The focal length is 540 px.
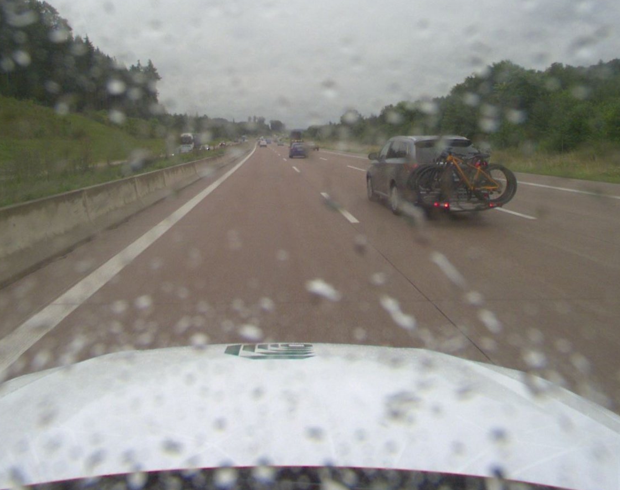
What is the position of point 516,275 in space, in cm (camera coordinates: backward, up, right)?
(-642, -28, 226)

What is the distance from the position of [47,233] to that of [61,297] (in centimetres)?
232

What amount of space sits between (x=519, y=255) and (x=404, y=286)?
2.42 m

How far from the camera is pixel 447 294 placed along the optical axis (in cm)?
564

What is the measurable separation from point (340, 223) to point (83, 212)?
4.53 metres

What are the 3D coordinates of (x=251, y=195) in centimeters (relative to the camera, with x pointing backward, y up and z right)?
(-1568, 146, -176)

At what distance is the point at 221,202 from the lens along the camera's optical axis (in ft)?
45.4

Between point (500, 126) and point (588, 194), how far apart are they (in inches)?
1982

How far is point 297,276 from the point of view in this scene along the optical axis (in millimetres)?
6272

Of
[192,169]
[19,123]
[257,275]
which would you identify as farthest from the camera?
[19,123]

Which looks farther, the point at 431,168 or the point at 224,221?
the point at 224,221

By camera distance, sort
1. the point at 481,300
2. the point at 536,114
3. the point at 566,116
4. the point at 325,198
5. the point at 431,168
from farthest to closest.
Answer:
the point at 536,114
the point at 566,116
the point at 325,198
the point at 431,168
the point at 481,300

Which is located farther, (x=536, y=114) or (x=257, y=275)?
(x=536, y=114)

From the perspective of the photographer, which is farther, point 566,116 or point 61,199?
point 566,116

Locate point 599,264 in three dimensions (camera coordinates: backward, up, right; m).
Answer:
(-6.99, -0.16, 3.44)

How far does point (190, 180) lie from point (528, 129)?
53.6 m

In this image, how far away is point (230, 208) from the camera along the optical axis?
41.4 feet

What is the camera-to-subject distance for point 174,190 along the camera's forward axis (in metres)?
16.3

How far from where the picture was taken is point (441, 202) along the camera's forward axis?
27.9 feet

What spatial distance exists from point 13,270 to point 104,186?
420 centimetres

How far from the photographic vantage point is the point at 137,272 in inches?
255

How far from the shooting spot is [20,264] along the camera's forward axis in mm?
6221

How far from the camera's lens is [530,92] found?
231 ft
